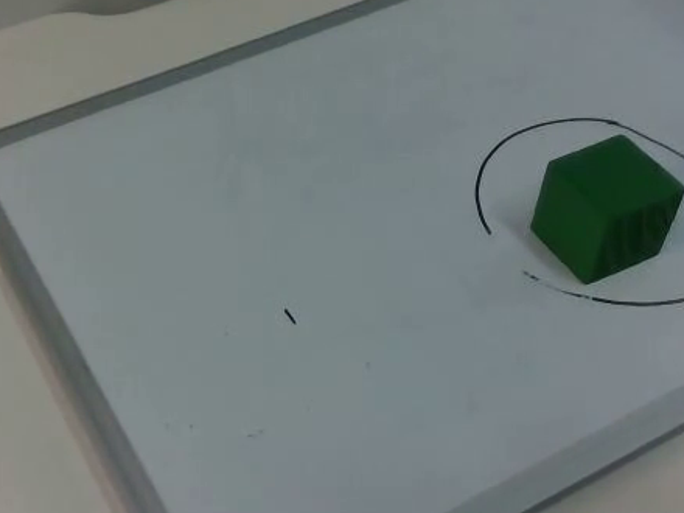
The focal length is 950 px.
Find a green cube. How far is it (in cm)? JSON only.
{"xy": [610, 202], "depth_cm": 47.8}
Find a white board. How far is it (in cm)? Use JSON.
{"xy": [322, 451], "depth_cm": 45.2}
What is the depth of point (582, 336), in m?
0.489
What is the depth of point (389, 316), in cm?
50.4
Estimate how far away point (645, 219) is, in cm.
48.6
